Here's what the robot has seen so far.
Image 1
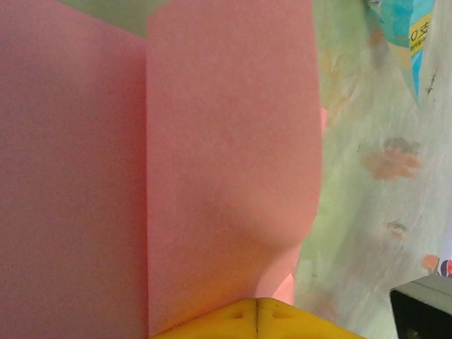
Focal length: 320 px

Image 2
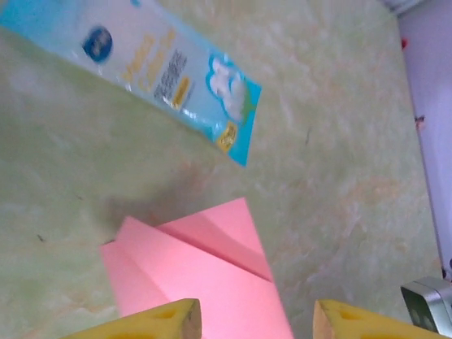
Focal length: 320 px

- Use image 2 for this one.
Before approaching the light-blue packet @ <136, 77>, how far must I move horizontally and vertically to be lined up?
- Adjust 8.1 centimeters to the left and 3.8 centimeters up.
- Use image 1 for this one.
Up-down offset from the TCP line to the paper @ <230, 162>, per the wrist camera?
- Offset is 4.3 centimeters up.
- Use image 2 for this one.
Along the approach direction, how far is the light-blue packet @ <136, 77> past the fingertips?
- Roughly 15.0 centimeters.
